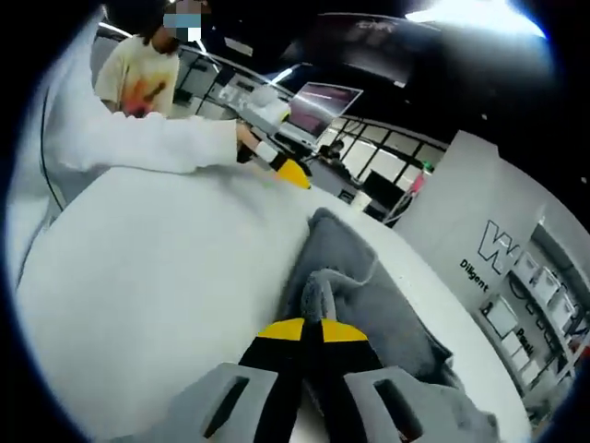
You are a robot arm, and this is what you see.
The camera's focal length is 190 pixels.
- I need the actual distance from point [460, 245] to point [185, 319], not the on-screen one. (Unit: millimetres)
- About 2795 mm, straight-line.
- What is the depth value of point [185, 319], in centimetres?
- Maybe 10 cm.
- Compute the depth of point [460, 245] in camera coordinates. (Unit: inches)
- Maybe 77 in.
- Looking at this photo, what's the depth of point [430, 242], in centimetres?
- Estimated at 229 cm.
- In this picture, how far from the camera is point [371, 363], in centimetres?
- It's 7 cm away.
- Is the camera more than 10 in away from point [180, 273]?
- No.
